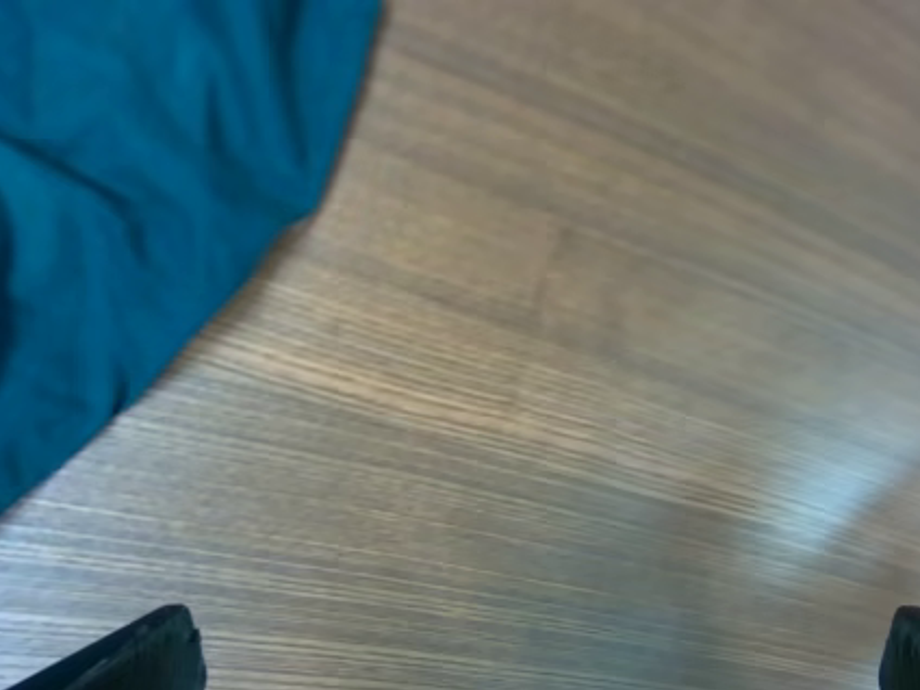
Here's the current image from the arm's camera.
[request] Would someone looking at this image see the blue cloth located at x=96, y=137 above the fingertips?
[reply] yes
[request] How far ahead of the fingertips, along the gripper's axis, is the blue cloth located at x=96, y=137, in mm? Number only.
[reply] 163
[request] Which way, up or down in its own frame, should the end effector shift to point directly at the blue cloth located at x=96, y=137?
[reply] up
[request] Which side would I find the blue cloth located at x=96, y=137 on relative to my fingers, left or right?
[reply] left
